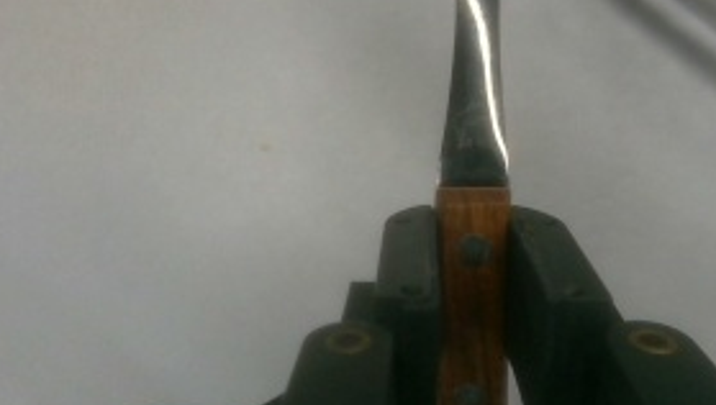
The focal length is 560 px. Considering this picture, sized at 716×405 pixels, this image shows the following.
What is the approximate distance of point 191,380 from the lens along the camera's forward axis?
0.546ft

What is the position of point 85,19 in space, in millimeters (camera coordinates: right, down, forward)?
(-83, -56, 182)

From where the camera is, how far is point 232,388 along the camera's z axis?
165 mm

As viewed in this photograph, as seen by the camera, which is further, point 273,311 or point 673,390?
point 273,311

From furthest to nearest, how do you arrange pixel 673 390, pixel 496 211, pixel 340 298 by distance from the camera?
pixel 340 298 → pixel 496 211 → pixel 673 390

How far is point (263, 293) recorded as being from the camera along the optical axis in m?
0.17

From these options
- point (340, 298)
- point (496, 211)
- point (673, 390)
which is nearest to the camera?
point (673, 390)

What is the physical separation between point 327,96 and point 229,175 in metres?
0.04

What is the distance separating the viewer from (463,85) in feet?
0.30

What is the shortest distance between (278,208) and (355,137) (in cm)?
3.1

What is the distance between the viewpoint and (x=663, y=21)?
0.527 ft

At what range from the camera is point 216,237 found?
17.0 cm

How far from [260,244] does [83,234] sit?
2.08 inches

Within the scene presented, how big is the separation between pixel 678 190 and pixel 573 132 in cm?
3.6

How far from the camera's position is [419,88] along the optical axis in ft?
0.55

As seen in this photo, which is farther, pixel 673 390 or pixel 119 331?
pixel 119 331

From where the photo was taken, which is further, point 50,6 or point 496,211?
point 50,6

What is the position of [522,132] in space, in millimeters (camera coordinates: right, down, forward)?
(49, -21, 163)

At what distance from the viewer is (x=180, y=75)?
177 mm

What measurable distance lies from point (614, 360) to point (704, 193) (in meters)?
0.12

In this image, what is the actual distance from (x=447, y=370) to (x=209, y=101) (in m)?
0.12

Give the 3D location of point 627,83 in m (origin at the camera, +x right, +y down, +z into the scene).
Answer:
(0.081, -0.036, 0.160)

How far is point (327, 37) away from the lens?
0.17 m
